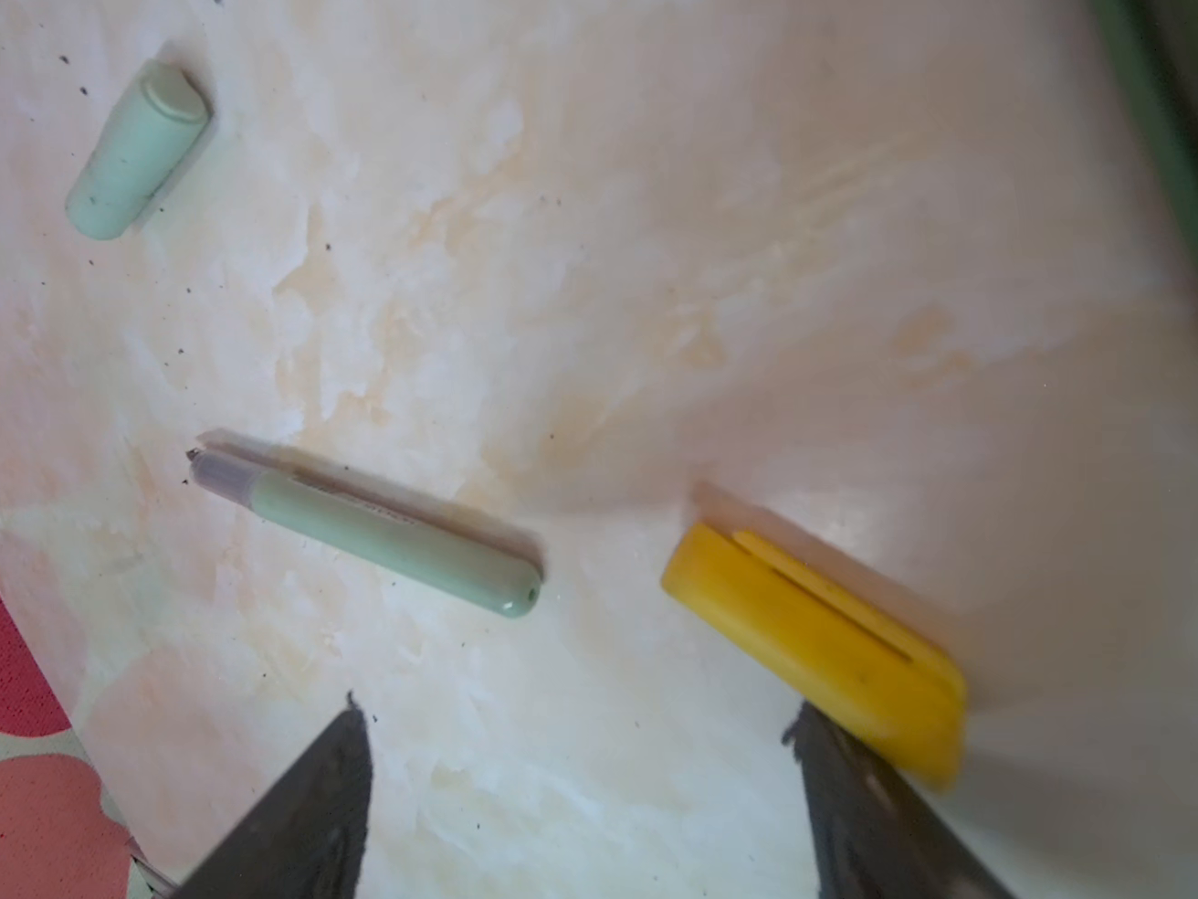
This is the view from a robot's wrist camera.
> Seen from the camera, which is farther off, the pale green pen or the yellow cap?
the pale green pen
> I'm about to grab the yellow cap. How wide is it?
about 0.015 m
> If you measured straight from the pale green pen at (383,534) to the yellow cap at (819,646) with a ruler, what would you get?
about 0.087 m
